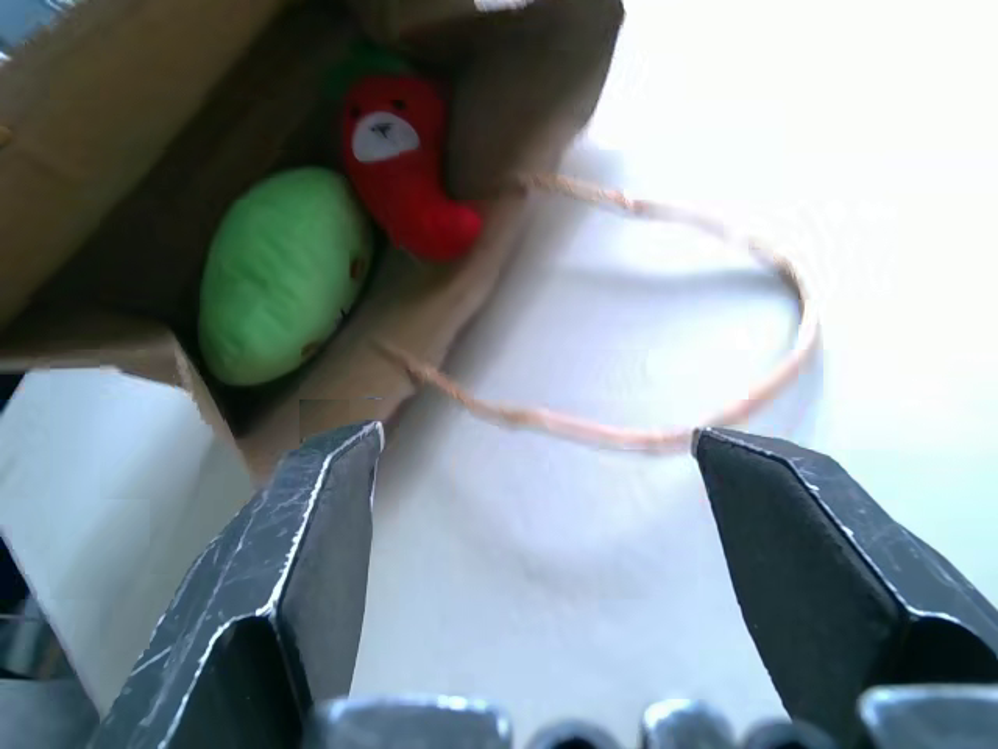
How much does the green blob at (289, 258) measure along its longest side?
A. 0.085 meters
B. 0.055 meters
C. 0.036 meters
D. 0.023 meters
A
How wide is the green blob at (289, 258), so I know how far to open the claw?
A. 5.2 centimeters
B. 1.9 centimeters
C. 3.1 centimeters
A
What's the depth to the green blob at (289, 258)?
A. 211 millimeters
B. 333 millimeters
A
